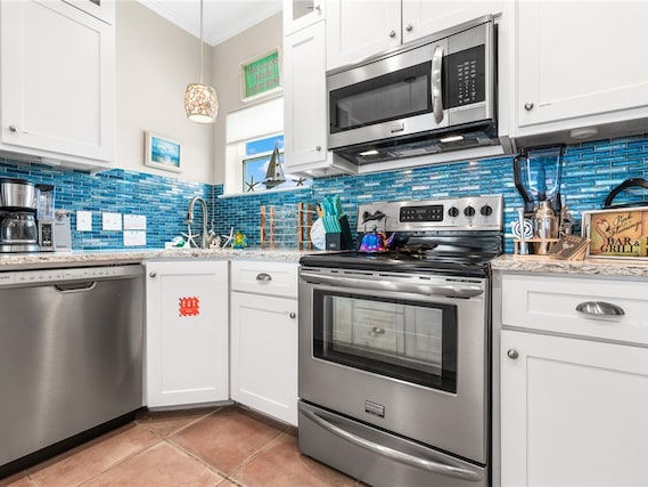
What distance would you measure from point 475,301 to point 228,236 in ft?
7.01

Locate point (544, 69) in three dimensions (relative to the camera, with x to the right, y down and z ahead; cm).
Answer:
(86, -68, 133)

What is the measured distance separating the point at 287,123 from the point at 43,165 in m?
1.52

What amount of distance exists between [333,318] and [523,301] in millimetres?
745

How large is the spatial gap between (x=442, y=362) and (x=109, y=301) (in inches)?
63.5

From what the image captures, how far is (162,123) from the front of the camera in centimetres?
266

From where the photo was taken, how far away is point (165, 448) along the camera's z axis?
160 centimetres

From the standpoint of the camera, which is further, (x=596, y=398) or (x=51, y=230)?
(x=51, y=230)

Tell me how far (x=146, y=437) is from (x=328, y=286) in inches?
49.7

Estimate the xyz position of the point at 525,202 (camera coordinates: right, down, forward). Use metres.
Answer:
(0.96, -0.20, 1.61)

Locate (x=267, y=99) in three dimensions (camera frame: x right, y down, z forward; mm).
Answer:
(-471, -1174, 2691)

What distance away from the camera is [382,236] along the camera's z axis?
185cm

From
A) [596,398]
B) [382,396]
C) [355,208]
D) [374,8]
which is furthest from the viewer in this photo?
[355,208]

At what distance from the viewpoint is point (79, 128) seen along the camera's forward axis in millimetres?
1869

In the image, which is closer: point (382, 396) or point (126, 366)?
point (382, 396)

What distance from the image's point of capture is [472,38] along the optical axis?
4.67 ft

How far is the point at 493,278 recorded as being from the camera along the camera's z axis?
119cm

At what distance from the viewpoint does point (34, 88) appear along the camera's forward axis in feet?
5.50

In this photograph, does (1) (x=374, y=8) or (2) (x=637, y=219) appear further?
(1) (x=374, y=8)

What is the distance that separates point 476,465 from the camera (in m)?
1.17

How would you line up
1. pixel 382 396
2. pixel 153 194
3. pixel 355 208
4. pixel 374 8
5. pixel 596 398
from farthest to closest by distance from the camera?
pixel 153 194
pixel 355 208
pixel 374 8
pixel 382 396
pixel 596 398

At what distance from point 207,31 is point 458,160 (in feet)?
8.28

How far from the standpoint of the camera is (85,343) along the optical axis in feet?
5.19
